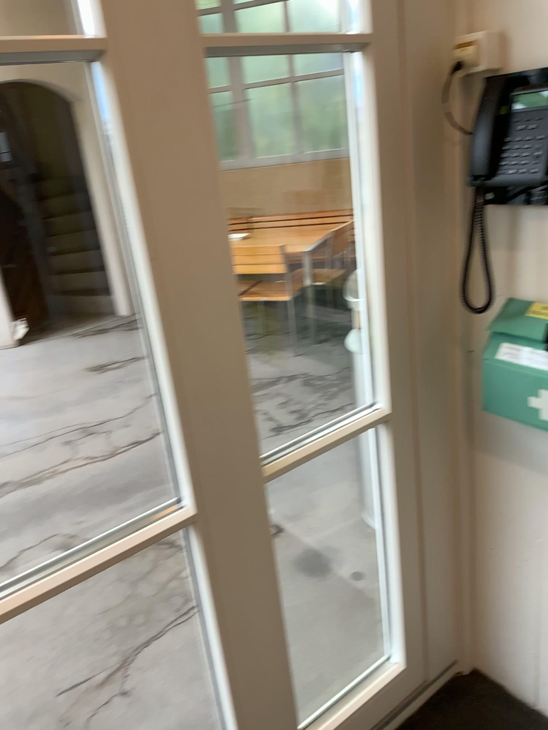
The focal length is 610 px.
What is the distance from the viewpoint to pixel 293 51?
1.06 m

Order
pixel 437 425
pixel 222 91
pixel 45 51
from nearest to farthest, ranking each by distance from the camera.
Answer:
pixel 45 51
pixel 437 425
pixel 222 91

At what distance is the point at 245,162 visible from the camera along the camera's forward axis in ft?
6.55

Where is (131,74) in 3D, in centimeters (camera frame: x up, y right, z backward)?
(41, -21, -88)

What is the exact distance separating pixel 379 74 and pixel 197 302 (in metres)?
0.58

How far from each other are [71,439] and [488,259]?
9.32 ft

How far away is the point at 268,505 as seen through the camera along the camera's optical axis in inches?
99.0

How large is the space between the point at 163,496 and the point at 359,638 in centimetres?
129

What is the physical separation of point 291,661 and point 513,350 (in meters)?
1.24

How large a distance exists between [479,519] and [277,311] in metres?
0.94

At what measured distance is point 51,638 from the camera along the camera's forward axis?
6.93 ft

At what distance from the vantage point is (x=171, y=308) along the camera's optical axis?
100 cm

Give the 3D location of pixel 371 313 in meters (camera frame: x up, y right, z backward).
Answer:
(0.10, 0.22, -1.34)

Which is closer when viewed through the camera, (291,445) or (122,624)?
(291,445)

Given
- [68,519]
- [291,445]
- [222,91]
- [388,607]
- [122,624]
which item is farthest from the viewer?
[68,519]

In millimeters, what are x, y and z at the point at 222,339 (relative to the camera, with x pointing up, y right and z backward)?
(31, -88, -1072)

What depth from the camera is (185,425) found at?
1.06 metres

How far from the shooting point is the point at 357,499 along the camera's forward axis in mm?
2031

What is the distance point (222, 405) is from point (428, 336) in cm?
57

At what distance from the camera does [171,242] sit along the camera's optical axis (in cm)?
98

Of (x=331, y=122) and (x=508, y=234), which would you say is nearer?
(x=508, y=234)

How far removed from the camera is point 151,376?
306 cm

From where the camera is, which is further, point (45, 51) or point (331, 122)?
point (331, 122)
